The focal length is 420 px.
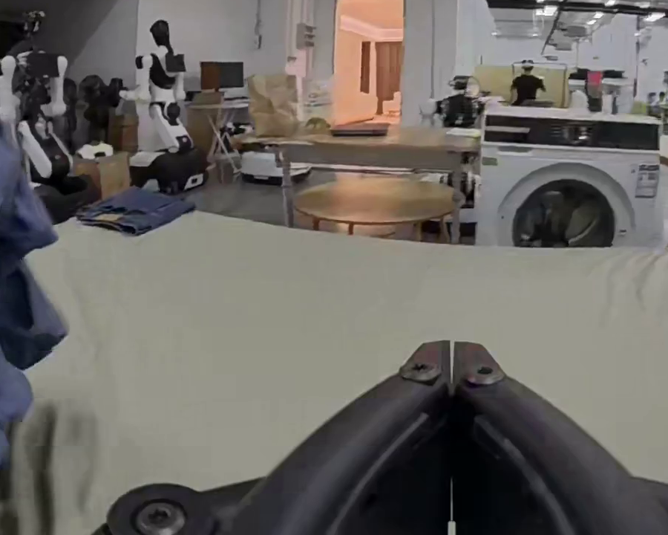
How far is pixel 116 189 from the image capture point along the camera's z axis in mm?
3063

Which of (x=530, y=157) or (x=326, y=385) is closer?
(x=326, y=385)

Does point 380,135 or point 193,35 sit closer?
point 380,135

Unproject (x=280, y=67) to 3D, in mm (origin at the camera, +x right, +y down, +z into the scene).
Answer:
(-894, -2850, 5754)

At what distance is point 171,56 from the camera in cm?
340.1

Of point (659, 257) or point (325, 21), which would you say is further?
point (325, 21)

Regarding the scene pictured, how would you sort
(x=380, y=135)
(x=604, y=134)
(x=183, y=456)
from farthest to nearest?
(x=380, y=135) → (x=604, y=134) → (x=183, y=456)

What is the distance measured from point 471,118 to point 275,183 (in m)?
2.163

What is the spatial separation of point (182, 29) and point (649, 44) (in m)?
7.648

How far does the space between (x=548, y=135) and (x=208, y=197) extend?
10.306 ft

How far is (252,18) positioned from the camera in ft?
18.382

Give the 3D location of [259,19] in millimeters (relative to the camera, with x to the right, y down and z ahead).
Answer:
(-1305, -3560, 5582)

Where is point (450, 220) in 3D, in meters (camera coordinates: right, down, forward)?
(0.461, -0.183, 1.638)

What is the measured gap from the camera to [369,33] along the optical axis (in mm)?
6501

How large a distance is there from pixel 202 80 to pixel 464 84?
3774 mm

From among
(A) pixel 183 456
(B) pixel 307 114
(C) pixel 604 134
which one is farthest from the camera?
(B) pixel 307 114

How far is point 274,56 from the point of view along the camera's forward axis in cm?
572.6

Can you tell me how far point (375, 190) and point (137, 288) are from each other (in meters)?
1.414

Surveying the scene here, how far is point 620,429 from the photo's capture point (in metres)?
0.363

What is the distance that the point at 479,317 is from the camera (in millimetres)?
623

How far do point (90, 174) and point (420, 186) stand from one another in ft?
7.985

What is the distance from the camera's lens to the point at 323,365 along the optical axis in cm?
55.3

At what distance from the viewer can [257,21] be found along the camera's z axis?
220.59 inches
